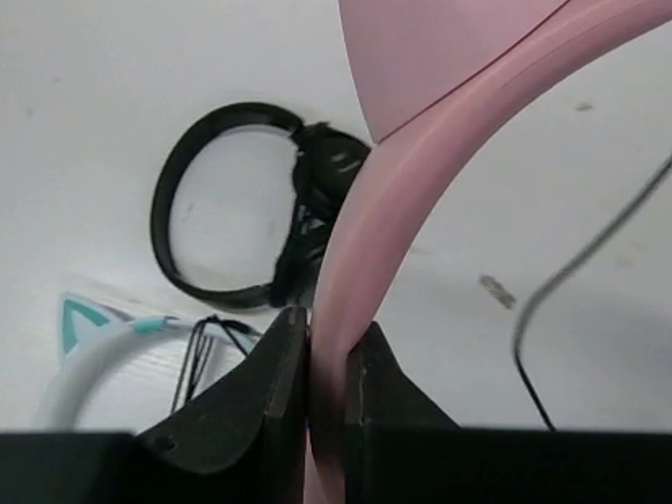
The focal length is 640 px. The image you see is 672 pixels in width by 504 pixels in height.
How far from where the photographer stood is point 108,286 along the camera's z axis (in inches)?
18.66

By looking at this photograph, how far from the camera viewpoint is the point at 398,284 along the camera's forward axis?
47.1cm

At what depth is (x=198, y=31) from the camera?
1.717ft

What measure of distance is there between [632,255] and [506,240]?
9.5 cm

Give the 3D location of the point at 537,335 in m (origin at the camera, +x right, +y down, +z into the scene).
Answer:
(0.147, 0.060, 0.460)

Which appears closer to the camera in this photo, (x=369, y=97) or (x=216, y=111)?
(x=369, y=97)

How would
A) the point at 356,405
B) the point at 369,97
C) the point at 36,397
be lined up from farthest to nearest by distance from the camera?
the point at 36,397
the point at 369,97
the point at 356,405

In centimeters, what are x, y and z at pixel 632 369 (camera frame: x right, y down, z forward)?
(21.4, 8.5, 45.3)

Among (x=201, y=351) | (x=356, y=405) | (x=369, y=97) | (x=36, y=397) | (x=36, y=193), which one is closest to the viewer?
(x=356, y=405)

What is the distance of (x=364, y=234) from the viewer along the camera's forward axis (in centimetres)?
11.1

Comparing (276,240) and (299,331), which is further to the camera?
(276,240)

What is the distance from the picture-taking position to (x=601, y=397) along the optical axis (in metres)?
0.449

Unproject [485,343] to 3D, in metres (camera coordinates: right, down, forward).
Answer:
(0.108, 0.066, 0.460)

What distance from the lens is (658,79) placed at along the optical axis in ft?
1.664

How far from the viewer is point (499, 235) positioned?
1.570ft

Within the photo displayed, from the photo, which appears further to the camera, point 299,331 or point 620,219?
point 620,219

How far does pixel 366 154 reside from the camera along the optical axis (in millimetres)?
462

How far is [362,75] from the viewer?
0.385ft

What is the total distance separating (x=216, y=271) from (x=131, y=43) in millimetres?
204

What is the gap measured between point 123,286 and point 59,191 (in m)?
0.091

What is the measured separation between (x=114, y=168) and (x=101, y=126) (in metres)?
0.037

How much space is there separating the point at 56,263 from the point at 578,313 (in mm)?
386

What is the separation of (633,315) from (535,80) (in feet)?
1.364
